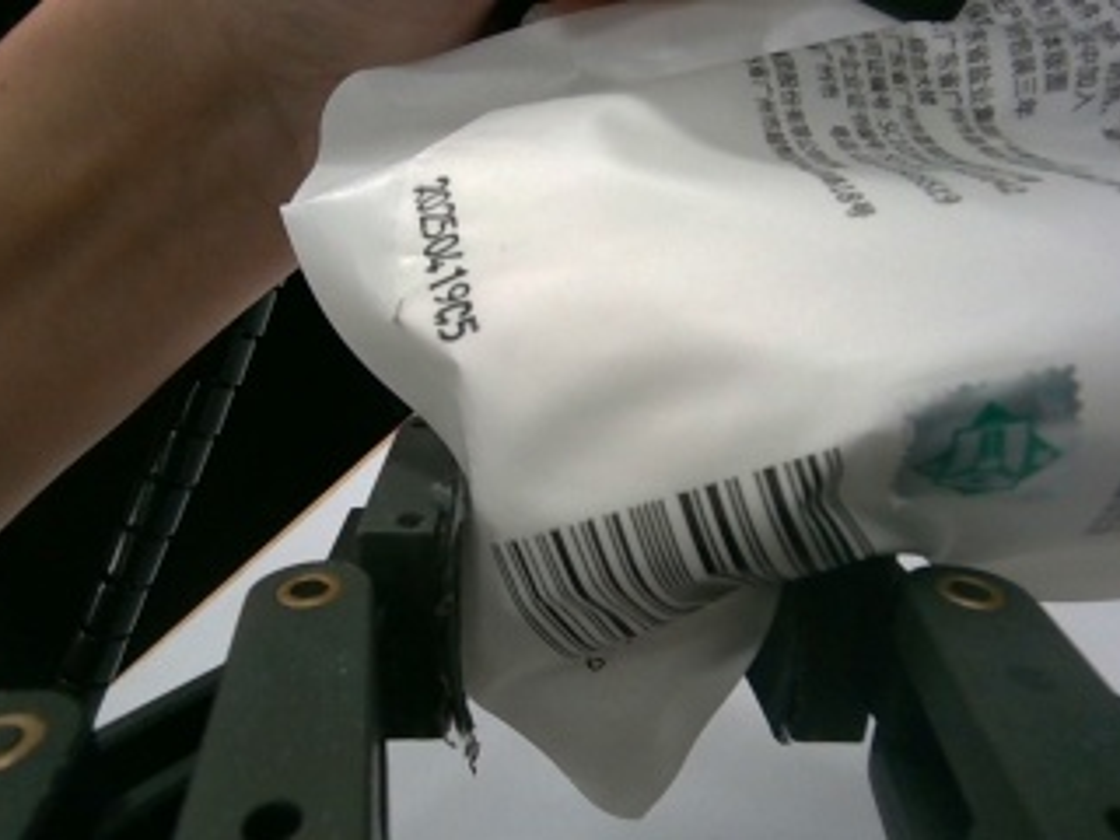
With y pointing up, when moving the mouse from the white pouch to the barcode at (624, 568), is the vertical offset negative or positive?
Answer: Negative.
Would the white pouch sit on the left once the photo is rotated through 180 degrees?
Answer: Yes.
